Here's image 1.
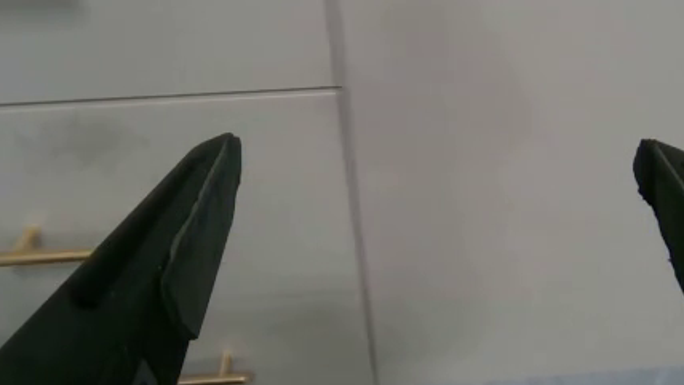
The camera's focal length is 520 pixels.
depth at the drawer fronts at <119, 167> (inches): 14.1
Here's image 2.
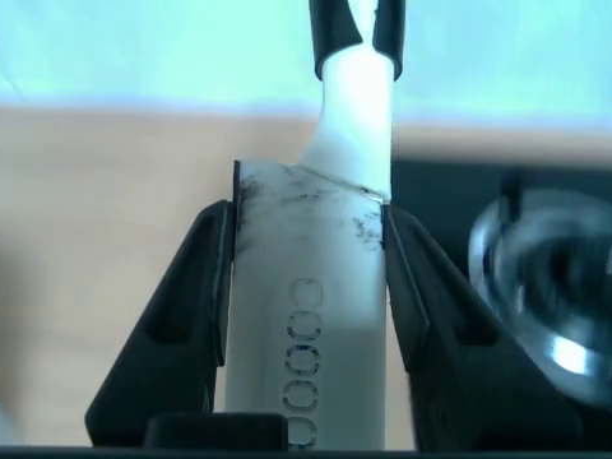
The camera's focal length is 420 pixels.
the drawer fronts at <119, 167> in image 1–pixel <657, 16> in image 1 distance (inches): 13.3
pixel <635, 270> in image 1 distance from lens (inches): 17.4
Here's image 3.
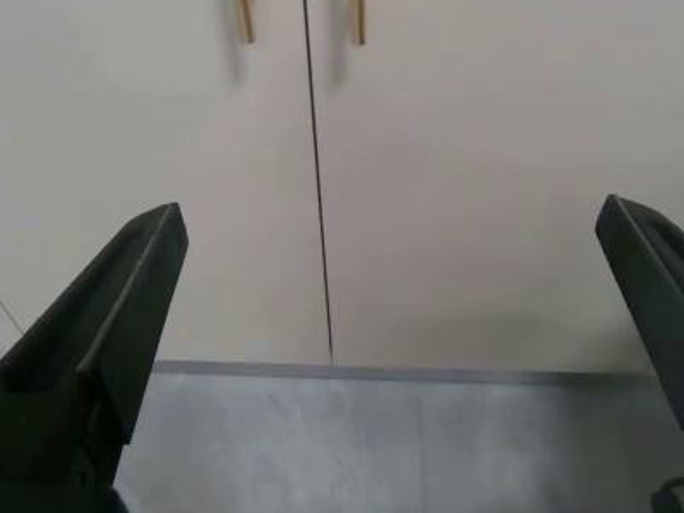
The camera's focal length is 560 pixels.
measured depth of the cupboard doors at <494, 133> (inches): 18.3
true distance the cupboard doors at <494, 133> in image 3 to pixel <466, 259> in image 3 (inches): 6.2
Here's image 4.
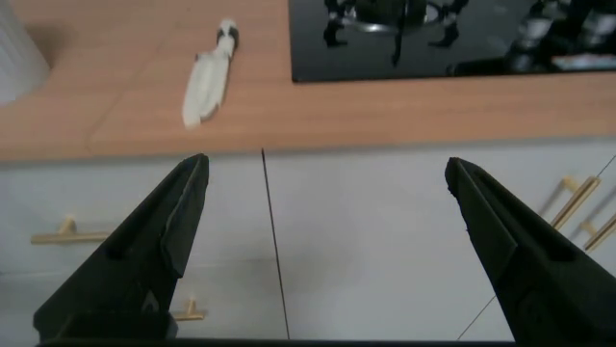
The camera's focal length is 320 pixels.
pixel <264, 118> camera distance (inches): 11.4
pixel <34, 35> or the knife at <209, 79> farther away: pixel <34, 35>
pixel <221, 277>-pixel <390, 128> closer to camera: pixel <390, 128>
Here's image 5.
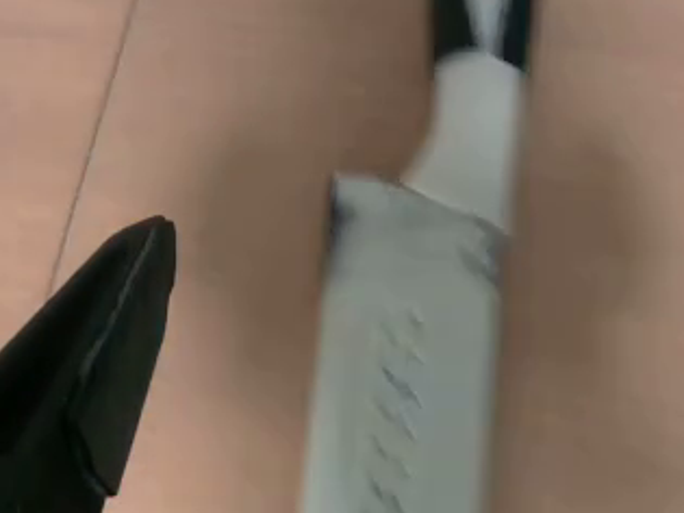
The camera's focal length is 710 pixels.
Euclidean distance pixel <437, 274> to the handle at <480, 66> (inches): 2.4
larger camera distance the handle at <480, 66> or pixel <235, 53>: pixel <235, 53>
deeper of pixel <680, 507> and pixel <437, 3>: pixel <437, 3>
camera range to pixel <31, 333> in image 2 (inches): 15.2
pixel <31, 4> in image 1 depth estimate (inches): 10.7
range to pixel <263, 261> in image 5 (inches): 8.0
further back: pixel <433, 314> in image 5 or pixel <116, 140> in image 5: pixel <116, 140> in image 5
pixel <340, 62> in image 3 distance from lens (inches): 16.8
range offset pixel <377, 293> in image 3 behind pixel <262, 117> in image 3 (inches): 6.3
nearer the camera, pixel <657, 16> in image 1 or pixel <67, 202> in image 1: pixel <657, 16> in image 1
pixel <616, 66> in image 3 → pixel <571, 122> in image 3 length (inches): 2.2
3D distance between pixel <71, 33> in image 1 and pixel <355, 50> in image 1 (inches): 5.8
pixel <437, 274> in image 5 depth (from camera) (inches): 7.1
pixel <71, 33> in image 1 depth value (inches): 11.1
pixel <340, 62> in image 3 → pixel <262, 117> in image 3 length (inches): 3.3
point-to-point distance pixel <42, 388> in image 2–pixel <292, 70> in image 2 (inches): 16.6
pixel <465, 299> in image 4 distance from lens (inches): 24.1
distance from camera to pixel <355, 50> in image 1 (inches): 11.2
